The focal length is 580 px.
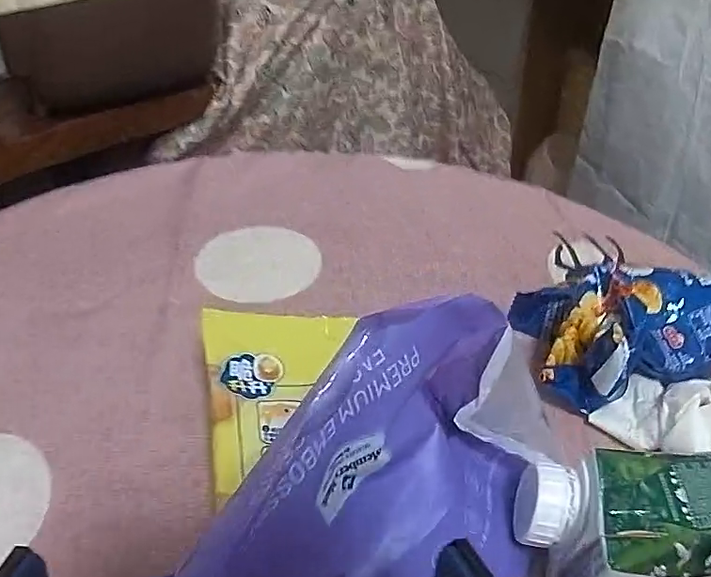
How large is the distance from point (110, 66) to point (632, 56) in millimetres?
607

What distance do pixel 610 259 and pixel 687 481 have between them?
0.219 meters

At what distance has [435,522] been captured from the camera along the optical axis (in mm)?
157

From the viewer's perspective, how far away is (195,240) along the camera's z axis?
0.327m

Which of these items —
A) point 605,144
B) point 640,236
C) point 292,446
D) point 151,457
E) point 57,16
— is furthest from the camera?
point 605,144

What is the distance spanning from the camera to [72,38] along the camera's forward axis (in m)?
0.448

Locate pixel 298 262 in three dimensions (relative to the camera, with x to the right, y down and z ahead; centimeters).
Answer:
(-3.1, -1.4, 31.6)

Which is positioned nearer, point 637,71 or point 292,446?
point 292,446

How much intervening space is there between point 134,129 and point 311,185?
0.255 metres

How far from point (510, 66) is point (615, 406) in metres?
0.963

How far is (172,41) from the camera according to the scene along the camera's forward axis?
1.674ft

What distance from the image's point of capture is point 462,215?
37.3cm

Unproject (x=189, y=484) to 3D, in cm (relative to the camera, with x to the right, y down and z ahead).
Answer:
(-6.1, 7.2, 19.9)

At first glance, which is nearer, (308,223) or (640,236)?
(308,223)

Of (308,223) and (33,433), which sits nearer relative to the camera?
(33,433)

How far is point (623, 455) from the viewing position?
169 mm

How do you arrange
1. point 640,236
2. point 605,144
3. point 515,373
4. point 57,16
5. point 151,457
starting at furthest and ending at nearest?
point 605,144 > point 57,16 > point 640,236 > point 151,457 > point 515,373

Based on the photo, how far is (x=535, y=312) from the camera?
270 mm

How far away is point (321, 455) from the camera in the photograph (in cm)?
13.2

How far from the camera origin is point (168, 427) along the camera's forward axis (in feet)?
0.720

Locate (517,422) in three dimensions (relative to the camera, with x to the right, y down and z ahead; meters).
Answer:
(0.054, 0.042, 0.182)

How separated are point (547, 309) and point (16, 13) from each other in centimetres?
49.1

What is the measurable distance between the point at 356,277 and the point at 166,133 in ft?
1.194
